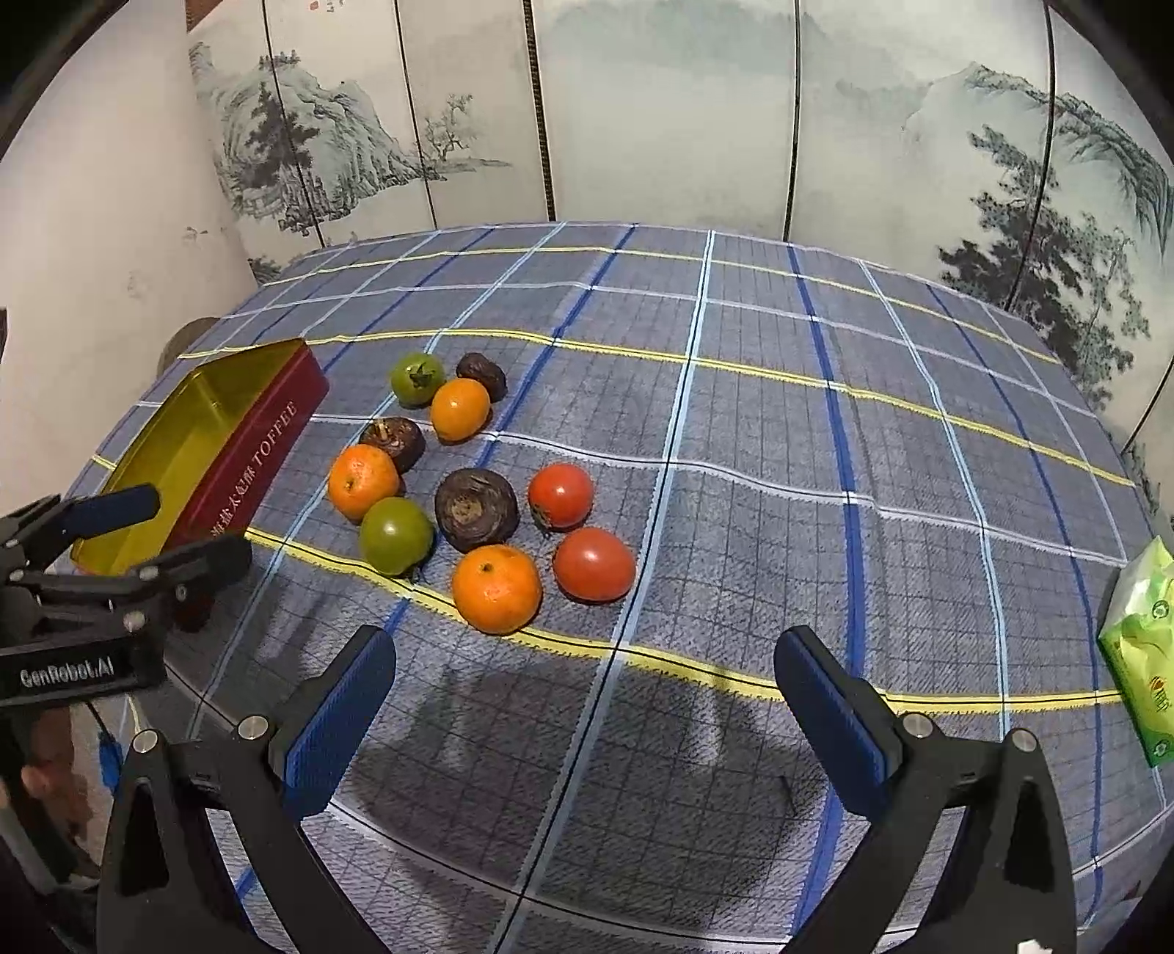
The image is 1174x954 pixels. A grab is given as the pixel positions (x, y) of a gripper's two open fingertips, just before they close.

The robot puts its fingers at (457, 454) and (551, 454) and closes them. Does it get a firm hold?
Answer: No

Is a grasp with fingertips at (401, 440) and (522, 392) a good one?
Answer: No

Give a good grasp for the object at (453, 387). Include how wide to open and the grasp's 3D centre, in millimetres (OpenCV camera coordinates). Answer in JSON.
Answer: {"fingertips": [[428, 409], [508, 432]], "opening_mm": 65, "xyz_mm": [-73, -48, 269]}

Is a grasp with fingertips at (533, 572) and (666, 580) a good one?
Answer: No

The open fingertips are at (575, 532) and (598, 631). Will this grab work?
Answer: Yes

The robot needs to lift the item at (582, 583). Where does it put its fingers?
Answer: [[586, 639], [610, 523]]

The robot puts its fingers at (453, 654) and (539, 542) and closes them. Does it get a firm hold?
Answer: Yes

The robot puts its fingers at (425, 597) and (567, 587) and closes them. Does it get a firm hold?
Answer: No

